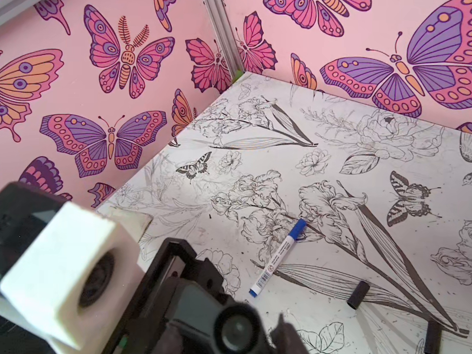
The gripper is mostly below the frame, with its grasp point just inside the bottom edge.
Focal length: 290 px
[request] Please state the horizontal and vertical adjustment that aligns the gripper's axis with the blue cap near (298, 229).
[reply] right by 12.0 cm; down by 19.2 cm
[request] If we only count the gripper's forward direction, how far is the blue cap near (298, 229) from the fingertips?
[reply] about 31.7 cm
